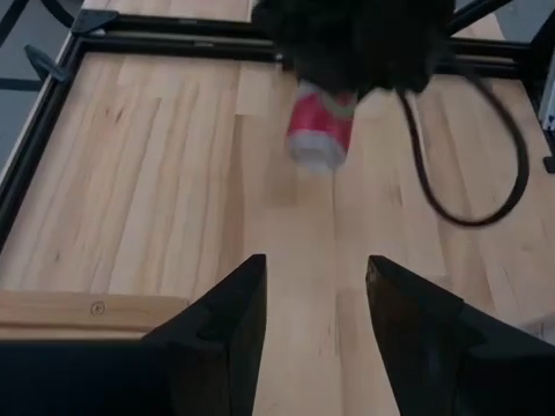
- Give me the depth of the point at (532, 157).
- The estimated depth of the point at (532, 157) from the camera is 53.7 cm.
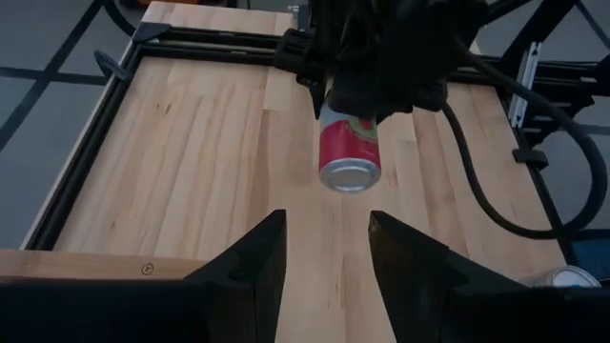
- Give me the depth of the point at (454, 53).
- The estimated depth of the point at (454, 53) from the camera is 21.0 cm.
